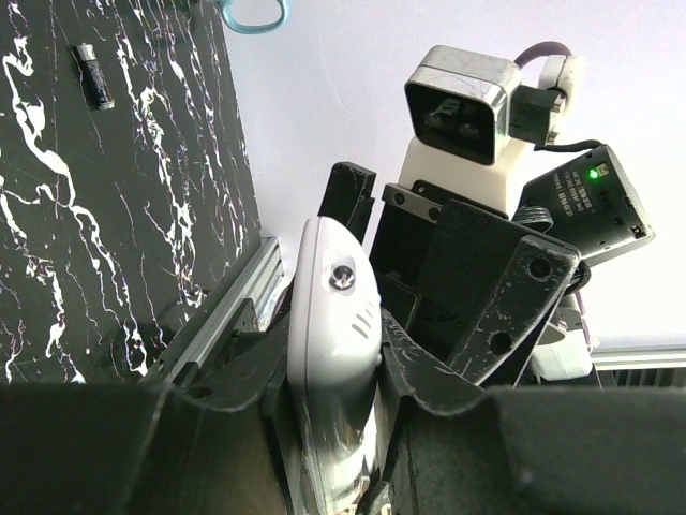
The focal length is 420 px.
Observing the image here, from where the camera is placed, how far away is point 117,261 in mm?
312

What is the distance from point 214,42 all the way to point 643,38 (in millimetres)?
606

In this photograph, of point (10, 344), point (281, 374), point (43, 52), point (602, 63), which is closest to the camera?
point (281, 374)

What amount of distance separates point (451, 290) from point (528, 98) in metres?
0.086

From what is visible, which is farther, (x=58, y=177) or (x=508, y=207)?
(x=58, y=177)

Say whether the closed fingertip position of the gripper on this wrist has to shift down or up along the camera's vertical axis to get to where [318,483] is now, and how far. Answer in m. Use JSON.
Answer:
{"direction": "down", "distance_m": 0.038}

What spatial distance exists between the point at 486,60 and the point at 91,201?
267 mm

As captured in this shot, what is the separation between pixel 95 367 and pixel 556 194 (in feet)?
1.030

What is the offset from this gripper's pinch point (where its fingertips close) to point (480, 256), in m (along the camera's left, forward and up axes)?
(-0.062, 0.036, 0.021)

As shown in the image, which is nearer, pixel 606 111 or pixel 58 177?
pixel 58 177

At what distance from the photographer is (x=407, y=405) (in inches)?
2.65

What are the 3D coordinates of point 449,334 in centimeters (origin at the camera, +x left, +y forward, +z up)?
(-5.0, 20.0, -3.5)

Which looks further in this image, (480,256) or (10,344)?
(10,344)

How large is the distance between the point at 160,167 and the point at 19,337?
203 millimetres

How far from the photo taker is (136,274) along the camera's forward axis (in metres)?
0.336

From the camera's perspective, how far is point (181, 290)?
40.8 centimetres

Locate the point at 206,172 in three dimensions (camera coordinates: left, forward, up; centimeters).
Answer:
(16.1, 48.6, 10.4)

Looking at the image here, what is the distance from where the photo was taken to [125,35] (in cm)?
34.5

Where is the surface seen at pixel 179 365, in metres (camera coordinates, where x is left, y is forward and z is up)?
(0.156, 0.393, -0.098)

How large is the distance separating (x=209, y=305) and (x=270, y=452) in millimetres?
428

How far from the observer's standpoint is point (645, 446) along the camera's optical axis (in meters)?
0.032

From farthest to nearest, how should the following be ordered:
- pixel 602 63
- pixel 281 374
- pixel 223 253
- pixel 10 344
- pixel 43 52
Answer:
pixel 602 63, pixel 223 253, pixel 43 52, pixel 10 344, pixel 281 374

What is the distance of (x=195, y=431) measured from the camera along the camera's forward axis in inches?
1.68

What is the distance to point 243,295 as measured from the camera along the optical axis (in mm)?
566

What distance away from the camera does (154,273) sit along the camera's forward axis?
0.363 metres

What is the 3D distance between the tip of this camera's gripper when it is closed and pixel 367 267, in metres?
0.053

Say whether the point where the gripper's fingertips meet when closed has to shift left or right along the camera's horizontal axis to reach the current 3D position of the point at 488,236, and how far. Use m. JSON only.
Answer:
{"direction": "right", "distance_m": 0.065}
